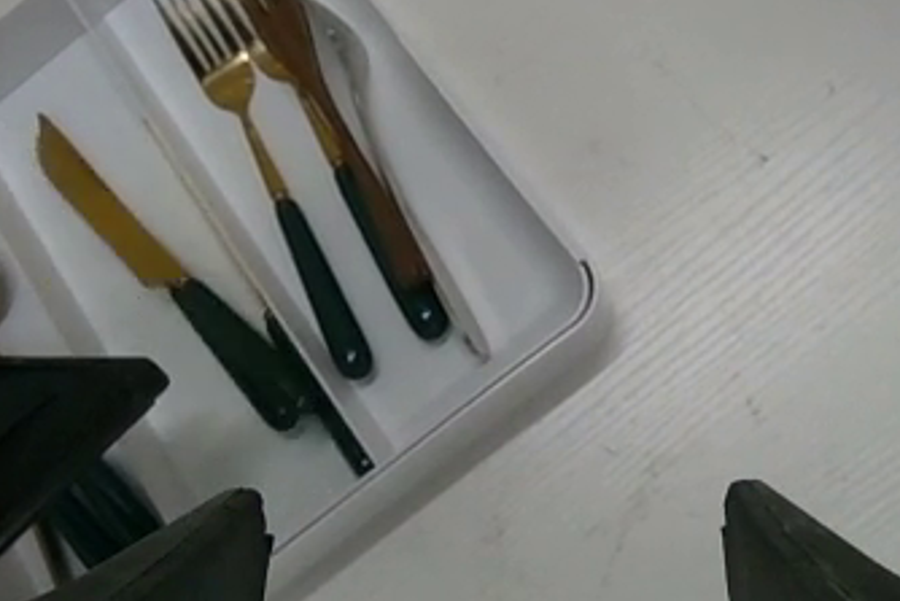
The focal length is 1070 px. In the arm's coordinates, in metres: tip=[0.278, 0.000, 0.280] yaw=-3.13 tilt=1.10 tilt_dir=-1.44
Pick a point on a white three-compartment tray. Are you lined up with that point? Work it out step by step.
White three-compartment tray: at (84, 55)
Where the gripper would land if lowered straight down: (675, 565)
Gap right in the picture ≈ -0.252 m
Gap up in the picture ≈ 0.228 m
Picture right, in the arm's axes = (cos(yaw), sin(yaw)) = (cos(-3.13), sin(-3.13)) = (-1.000, -0.012)
Picture up, in the arm's axes = (-sin(yaw), cos(yaw)) = (0.012, -1.000)
Move = gap right × picture right + gap up × picture up = -0.252 × (-1.000, -0.012) + 0.228 × (0.012, -1.000) = (0.255, -0.225) m
Goal = tip + move = (0.278, 0.000) + (0.255, -0.225) = (0.533, -0.225) m
Distance to move = √(0.255² + (-0.225)²) = 0.340 m
Lined up (within 0.02 m)? 0.340 ≥ 0.02, so no
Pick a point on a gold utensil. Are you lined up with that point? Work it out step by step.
Gold utensil: at (235, 343)
Where the gripper would land if lowered straight down: (675, 565)
Gap right in the picture ≈ -0.171 m
Gap up in the picture ≈ 0.090 m
Picture right, in the arm's axes = (cos(yaw), sin(yaw)) = (cos(-3.13), sin(-3.13)) = (-1.000, -0.012)
Picture up, in the arm's axes = (-sin(yaw), cos(yaw)) = (0.012, -1.000)
Move = gap right × picture right + gap up × picture up = -0.171 × (-1.000, -0.012) + 0.090 × (0.012, -1.000) = (0.172, -0.088) m
Goal = tip + move = (0.278, 0.000) + (0.172, -0.088) = (0.450, -0.088) m
Distance to move = √(0.172² + (-0.088)²) = 0.193 m
Lined up (within 0.02 m)? 0.193 ≥ 0.02, so no
